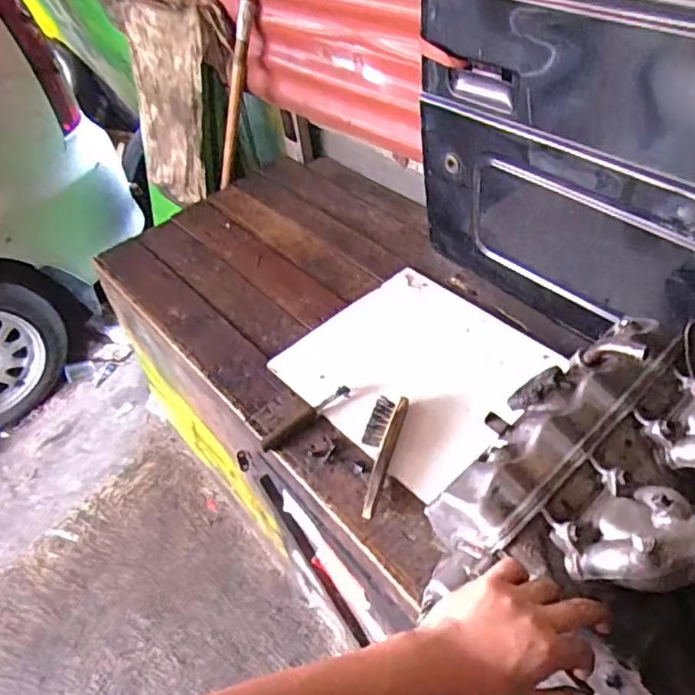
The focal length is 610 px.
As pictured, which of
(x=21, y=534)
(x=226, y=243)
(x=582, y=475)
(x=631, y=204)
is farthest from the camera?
(x=21, y=534)

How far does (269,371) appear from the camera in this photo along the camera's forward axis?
42.44 inches

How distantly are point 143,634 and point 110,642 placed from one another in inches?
2.80

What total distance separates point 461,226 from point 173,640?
1.116m

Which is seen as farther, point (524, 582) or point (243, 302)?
point (243, 302)

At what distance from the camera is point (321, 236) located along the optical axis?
1.299 m

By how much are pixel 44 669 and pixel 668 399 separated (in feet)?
4.706

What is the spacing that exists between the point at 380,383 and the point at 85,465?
1308mm

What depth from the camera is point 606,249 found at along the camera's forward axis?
36.65 inches

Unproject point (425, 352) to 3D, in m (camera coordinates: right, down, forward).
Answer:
(0.136, 0.009, 1.071)

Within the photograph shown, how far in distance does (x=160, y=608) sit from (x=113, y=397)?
890 mm

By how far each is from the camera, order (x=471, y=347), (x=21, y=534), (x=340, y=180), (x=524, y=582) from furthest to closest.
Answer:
(x=21, y=534), (x=340, y=180), (x=471, y=347), (x=524, y=582)

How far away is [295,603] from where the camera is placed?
1.426 m

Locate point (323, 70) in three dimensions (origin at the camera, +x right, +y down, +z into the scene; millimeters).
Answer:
(-51, -581, 1289)

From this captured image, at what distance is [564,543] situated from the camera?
20.35 inches

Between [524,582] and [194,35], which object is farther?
[194,35]

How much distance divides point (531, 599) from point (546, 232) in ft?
2.253

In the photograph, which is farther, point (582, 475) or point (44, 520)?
point (44, 520)

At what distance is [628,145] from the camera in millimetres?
821

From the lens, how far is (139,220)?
211.3cm

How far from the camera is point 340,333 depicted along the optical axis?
1119 millimetres

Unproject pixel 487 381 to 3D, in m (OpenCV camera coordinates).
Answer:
(0.231, 0.056, 1.017)

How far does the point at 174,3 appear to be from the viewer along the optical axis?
4.887ft
